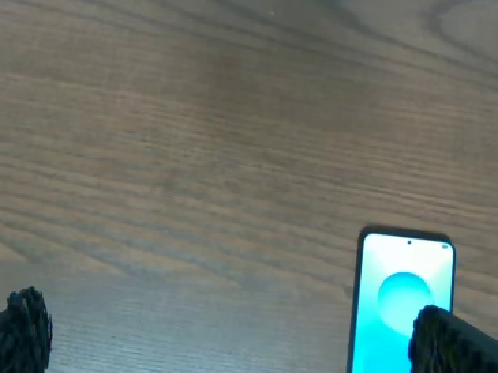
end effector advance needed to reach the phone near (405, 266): 21 cm
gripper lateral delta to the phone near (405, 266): right: 14 cm
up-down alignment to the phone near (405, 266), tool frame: down: 14 cm
